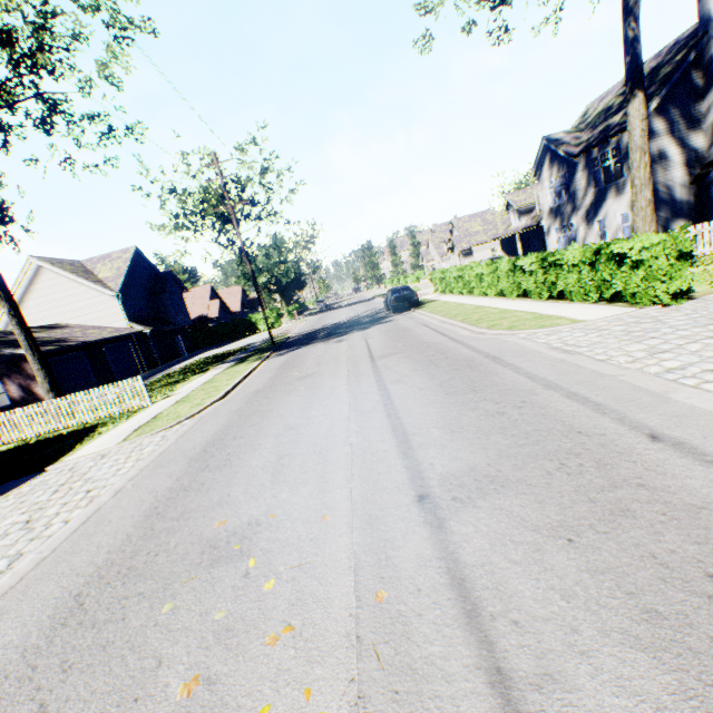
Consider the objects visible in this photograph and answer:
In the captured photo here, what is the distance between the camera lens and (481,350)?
368 inches

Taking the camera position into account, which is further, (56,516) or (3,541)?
(56,516)

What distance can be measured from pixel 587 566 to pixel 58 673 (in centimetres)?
442

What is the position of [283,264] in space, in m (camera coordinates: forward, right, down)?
(63.12, -12.92, -16.27)

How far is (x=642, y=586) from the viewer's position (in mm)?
2453

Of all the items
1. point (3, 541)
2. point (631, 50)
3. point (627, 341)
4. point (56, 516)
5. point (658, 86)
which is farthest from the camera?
point (658, 86)

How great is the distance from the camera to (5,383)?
20.7 meters

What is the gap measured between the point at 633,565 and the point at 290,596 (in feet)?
9.02

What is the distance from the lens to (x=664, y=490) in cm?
321

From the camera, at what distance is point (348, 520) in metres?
4.00

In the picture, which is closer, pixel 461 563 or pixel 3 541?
pixel 461 563

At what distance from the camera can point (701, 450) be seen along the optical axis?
359cm

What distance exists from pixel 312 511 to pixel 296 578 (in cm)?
100

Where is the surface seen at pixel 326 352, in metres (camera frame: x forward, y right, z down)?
(15.66, -1.30, -0.17)

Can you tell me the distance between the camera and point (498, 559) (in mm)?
2973

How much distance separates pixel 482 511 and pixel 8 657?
470 centimetres

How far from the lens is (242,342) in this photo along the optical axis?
34.9 m

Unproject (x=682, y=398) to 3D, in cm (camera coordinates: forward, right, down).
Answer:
(459, 420, 54)

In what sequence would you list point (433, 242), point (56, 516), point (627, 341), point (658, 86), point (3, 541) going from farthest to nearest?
point (433, 242) > point (658, 86) > point (627, 341) > point (56, 516) > point (3, 541)

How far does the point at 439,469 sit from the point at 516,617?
2.07m

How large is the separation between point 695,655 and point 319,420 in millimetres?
6047

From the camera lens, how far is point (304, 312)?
66.0 m

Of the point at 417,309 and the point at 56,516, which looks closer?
the point at 56,516
